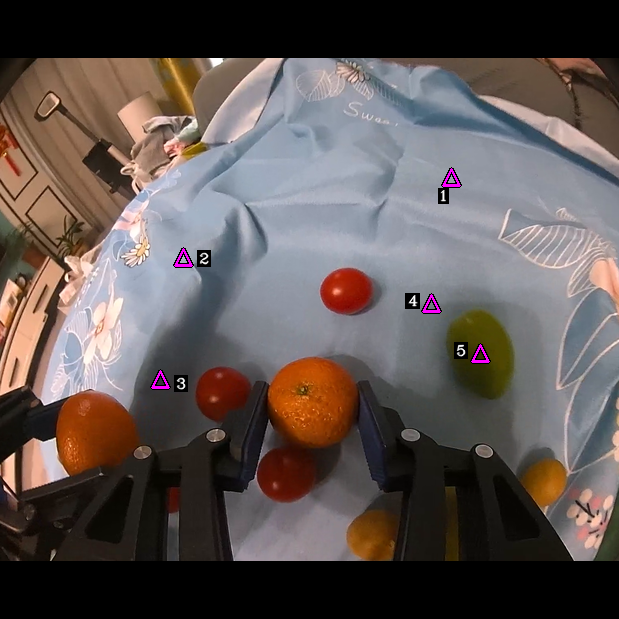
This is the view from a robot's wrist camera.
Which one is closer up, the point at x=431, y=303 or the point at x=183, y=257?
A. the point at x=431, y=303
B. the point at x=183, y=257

A

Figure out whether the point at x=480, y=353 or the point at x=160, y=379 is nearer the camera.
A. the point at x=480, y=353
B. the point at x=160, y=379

A

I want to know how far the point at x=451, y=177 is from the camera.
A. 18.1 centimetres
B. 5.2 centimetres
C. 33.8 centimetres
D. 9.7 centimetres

A

